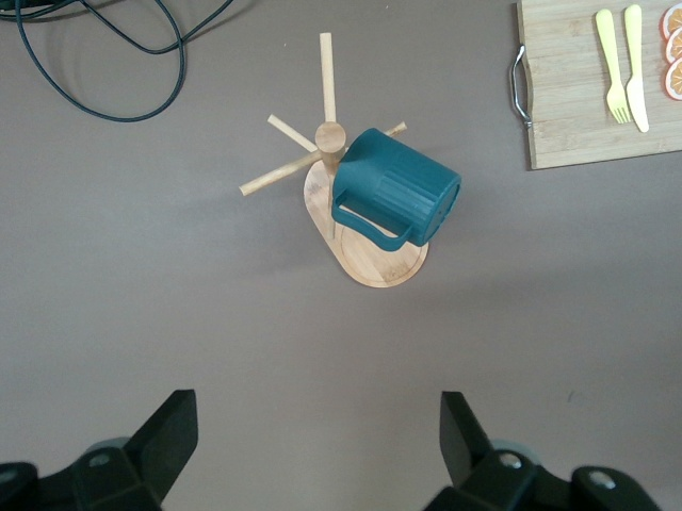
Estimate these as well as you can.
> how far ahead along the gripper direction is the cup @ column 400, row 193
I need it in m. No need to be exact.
0.20 m.
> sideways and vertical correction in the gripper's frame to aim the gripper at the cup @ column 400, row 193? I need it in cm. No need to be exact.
Right 6 cm, up 10 cm.
